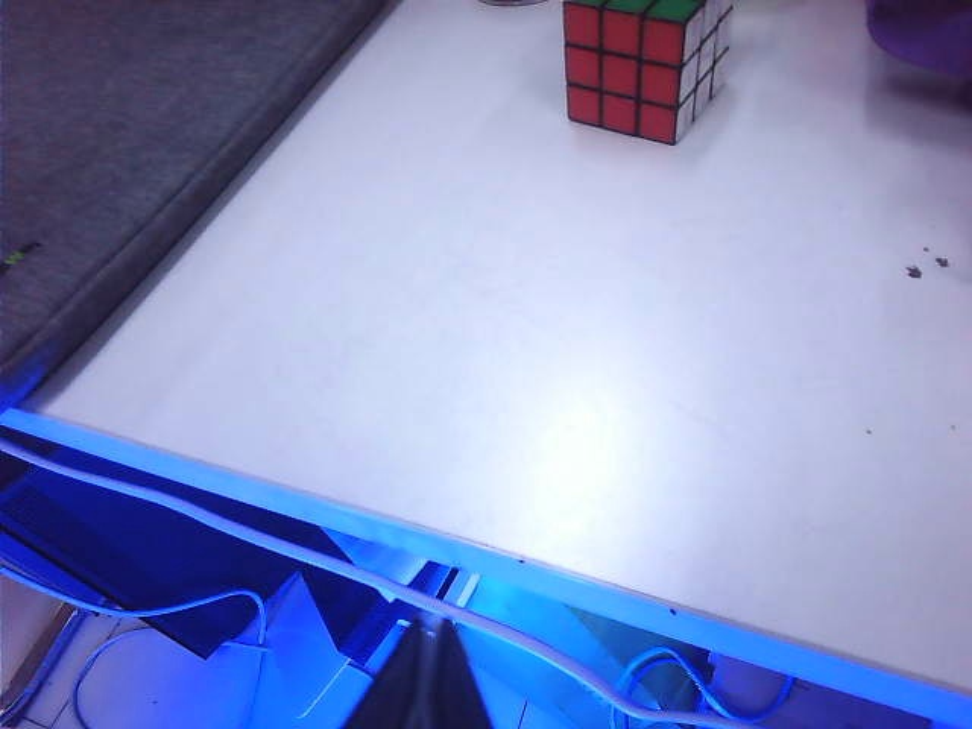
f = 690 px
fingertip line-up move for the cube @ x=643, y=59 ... right 6.8 centimetres, then up 3.6 centimetres
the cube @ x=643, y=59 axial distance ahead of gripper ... 26.4 centimetres
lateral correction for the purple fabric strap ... right 17.8 centimetres
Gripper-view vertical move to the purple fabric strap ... up
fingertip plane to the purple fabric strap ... 25.2 centimetres
